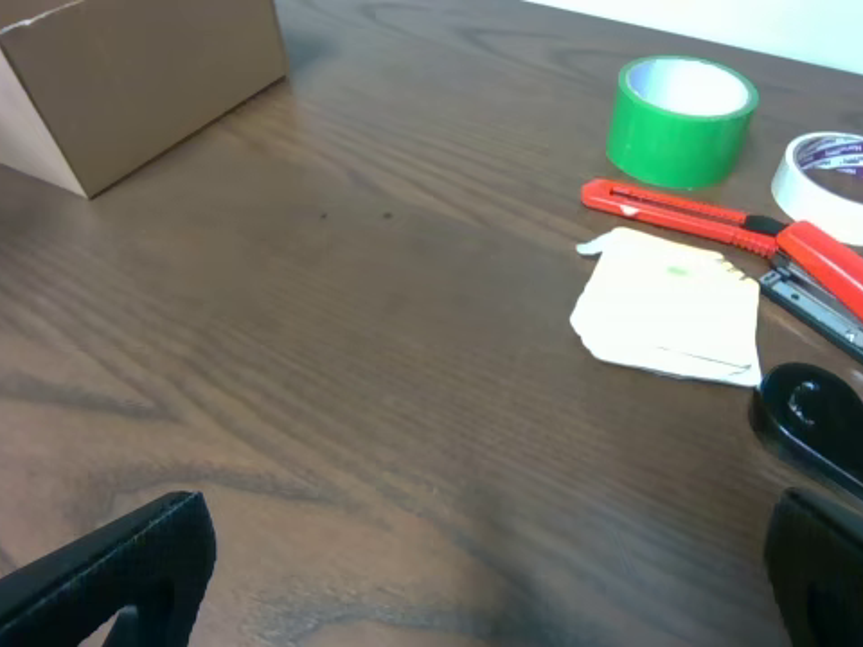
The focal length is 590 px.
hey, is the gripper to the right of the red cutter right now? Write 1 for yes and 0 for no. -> 0
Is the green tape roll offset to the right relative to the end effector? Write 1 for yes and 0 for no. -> 1
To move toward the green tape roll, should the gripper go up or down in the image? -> Up
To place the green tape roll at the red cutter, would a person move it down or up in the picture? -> Down
